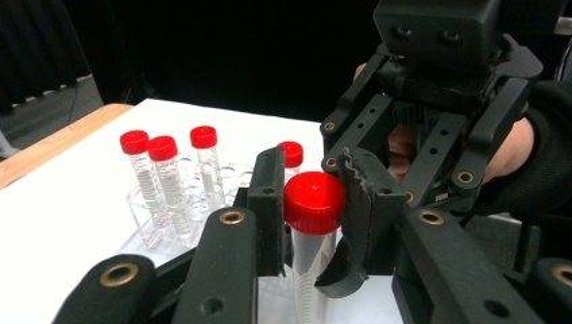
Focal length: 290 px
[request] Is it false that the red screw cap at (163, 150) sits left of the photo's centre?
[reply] no
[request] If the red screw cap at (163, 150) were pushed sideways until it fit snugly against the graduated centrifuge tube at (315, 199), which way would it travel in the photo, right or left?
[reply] right
